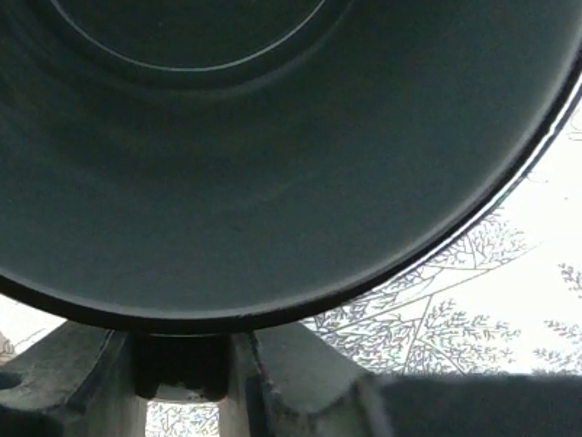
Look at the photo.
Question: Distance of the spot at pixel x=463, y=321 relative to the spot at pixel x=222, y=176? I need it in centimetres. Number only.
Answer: 12.7

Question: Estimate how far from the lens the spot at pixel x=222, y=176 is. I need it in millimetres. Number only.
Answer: 107

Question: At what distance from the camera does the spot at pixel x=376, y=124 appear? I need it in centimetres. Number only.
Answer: 10.6

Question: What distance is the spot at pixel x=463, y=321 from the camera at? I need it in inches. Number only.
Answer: 8.2

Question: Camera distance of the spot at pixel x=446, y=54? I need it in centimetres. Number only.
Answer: 10.2

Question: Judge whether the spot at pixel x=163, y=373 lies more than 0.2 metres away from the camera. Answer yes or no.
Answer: no

